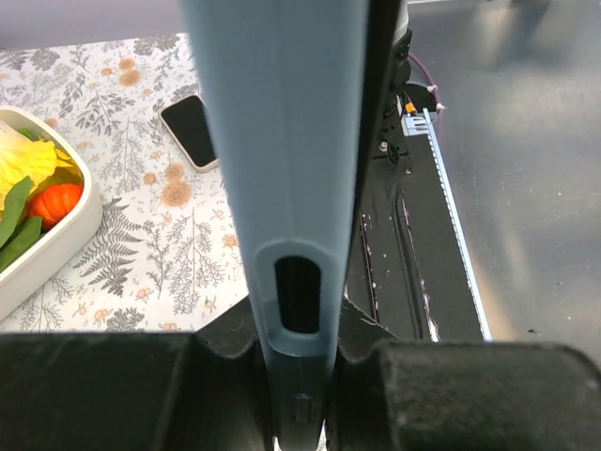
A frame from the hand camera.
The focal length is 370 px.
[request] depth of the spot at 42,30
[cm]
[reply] The depth is 75.5 centimeters.
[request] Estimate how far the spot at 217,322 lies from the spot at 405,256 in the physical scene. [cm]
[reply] Roughly 42.2 centimeters.
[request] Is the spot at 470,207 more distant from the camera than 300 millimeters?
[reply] yep
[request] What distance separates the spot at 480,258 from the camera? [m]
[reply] Somewhere near 0.470 meters.
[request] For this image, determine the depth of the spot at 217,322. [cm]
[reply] Estimated at 8.8 centimeters.
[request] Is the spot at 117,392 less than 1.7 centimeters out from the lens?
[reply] nope
